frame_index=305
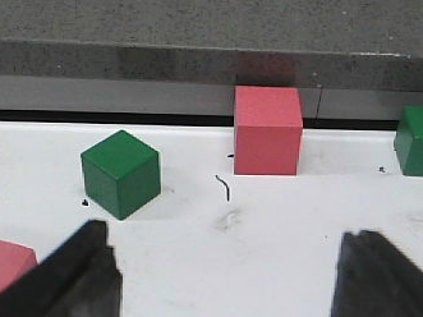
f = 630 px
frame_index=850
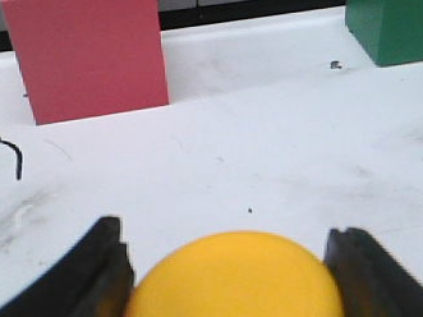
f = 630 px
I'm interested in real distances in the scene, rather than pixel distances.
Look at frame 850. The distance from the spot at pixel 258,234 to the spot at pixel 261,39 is 0.226 m.
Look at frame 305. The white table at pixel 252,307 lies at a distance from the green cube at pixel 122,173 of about 0.150 m.
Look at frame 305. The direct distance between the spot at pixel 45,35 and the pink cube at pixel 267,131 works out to 0.227 m.
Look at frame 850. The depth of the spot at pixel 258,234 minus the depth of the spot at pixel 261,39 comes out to -0.212 m.
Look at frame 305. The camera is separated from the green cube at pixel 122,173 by 0.519 m.
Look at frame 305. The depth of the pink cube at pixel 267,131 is 0.551 m.
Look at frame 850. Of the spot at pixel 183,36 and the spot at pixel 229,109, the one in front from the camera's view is the spot at pixel 229,109.
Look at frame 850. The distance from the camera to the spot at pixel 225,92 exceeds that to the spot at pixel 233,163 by 0.038 m.
